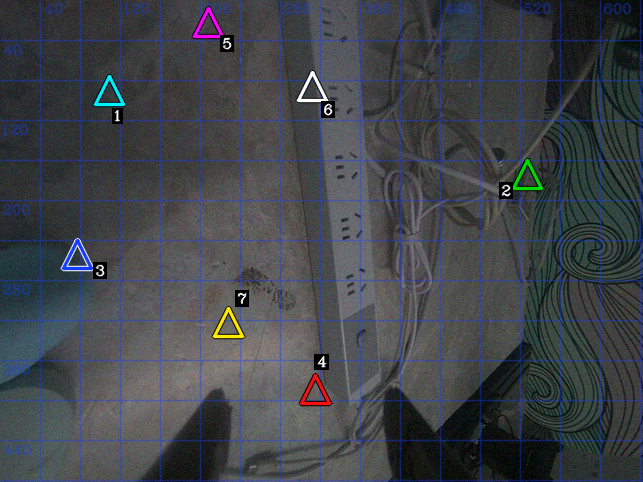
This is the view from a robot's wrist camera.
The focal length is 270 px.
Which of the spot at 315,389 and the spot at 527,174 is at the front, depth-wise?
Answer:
The spot at 315,389.
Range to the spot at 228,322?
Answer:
18.5 centimetres.
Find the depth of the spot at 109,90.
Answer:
13.5 centimetres.
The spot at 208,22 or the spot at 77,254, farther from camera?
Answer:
The spot at 208,22.
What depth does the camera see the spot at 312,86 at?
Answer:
17.8 centimetres.
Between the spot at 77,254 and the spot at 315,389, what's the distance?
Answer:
20.3 centimetres.
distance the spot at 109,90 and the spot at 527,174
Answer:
57.9 centimetres.
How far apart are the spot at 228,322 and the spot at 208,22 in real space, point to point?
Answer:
17.9 centimetres.
